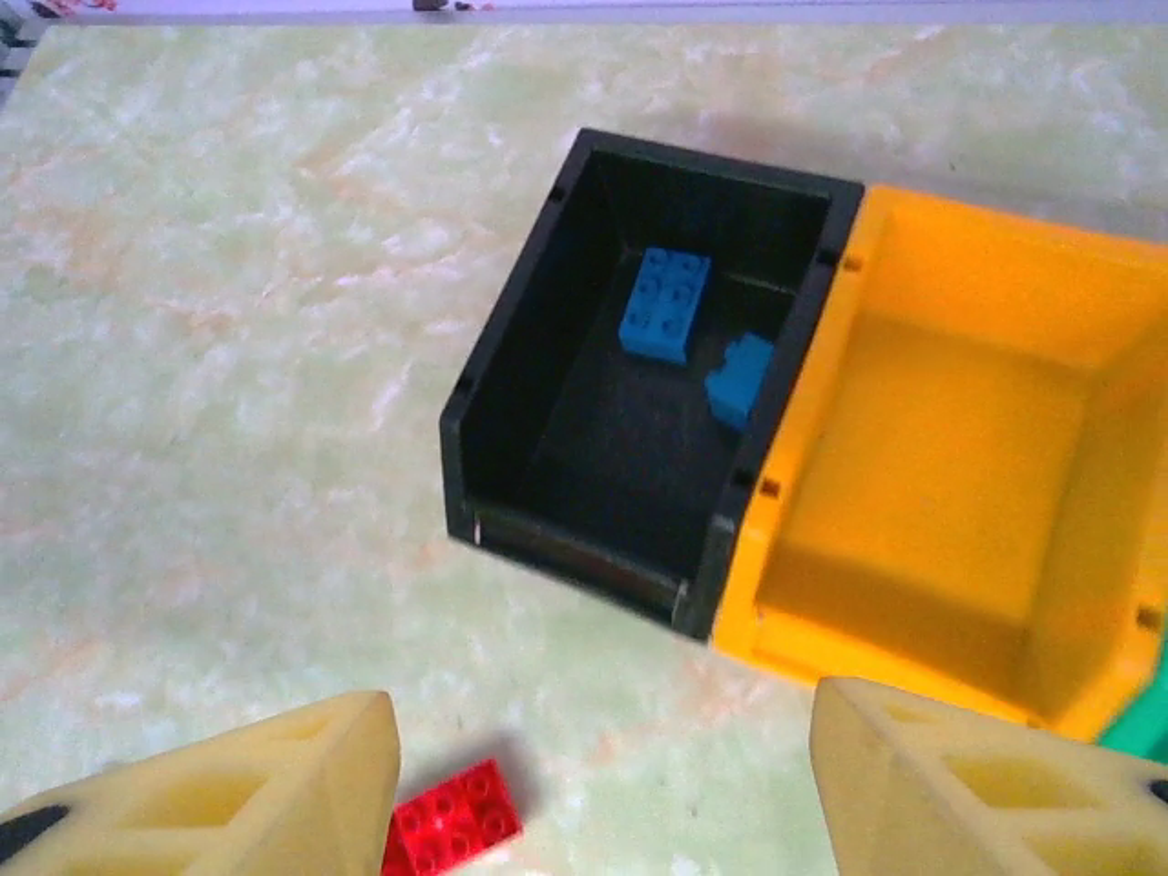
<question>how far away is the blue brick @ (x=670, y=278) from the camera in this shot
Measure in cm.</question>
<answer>Approx. 33.4 cm.</answer>
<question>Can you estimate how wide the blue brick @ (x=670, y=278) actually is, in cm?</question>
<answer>Approx. 3.0 cm.</answer>
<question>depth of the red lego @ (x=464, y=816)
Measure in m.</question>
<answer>Approx. 0.286 m.</answer>
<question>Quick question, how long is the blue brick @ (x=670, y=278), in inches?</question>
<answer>Approx. 2.0 in.</answer>
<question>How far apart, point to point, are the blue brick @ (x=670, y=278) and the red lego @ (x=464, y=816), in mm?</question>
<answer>Approx. 250 mm.</answer>
